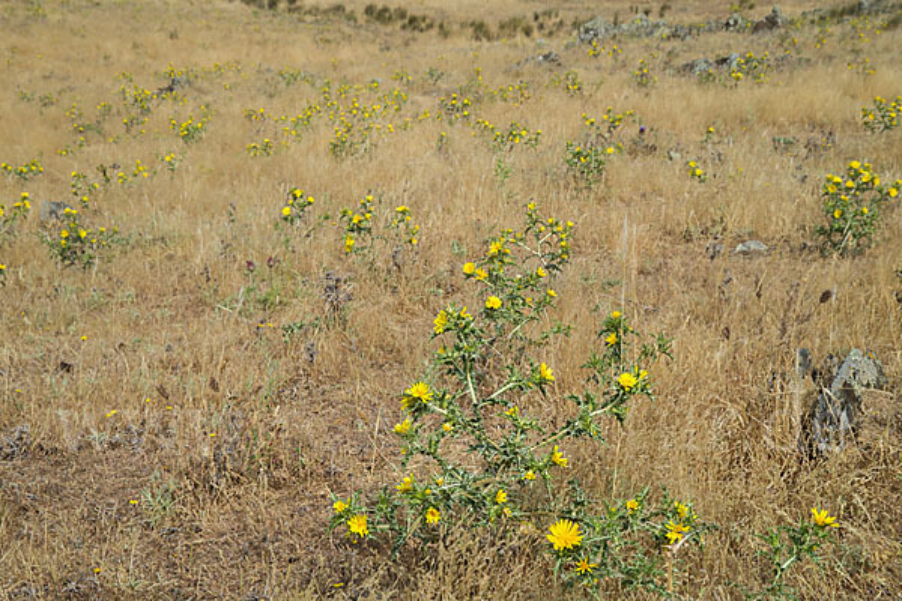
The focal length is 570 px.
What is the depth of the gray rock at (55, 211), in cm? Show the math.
Edge pixels: (42, 208), (72, 208)
Actual span ~ 28.6 cm
Span in pixels = 72 - 42 = 30 px
Depth = focal length * actual span / span in pixels = 570 * 28.6 / 30 = 543.4 cm
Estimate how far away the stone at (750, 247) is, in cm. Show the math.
Edge pixels: (733, 250), (767, 247)
Actual span ~ 26.3 cm
Span in pixels = sqrt((767 - 733)**2 + (250 - 247)**2) = 34 px
Depth = focal length * actual span / span in pixels = 570 * 26.3 / 34 = 440.9 cm
